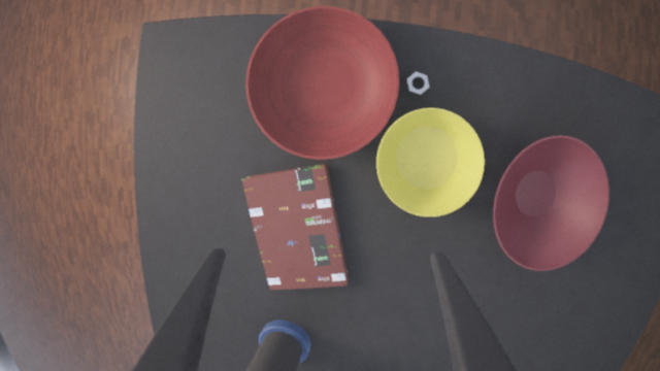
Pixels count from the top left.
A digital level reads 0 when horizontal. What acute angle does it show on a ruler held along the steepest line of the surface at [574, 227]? Approx. 51 degrees
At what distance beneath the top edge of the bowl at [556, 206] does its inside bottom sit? Approx. 6.4 centimetres
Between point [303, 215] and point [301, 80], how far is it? Approx. 18.5 centimetres
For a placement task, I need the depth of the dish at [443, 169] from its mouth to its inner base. Approx. 4.6 centimetres
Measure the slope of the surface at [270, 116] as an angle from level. Approx. 51 degrees
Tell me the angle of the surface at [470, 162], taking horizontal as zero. Approx. 63 degrees
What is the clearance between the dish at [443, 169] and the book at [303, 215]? Approx. 7.7 centimetres
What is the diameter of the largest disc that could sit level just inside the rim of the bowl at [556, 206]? Approx. 17.1 centimetres
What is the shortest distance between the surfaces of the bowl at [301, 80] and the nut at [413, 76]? Approx. 2.6 centimetres
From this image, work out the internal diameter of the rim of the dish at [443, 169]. Approx. 12.8 centimetres
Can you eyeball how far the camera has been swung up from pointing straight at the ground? Approx. 17 degrees
